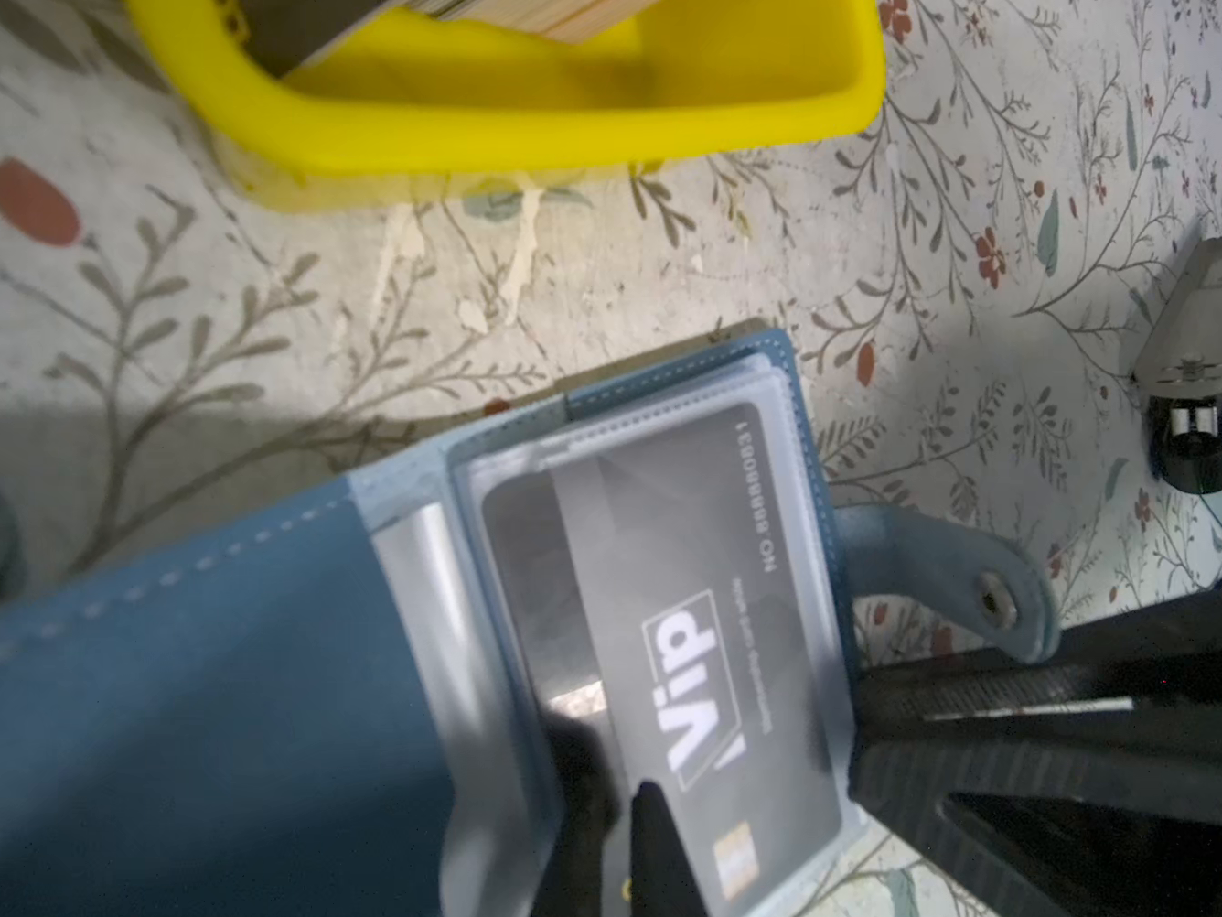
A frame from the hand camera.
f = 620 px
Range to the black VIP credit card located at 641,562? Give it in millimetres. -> 96 mm.
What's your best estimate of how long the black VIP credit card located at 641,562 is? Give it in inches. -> 3.1 in.
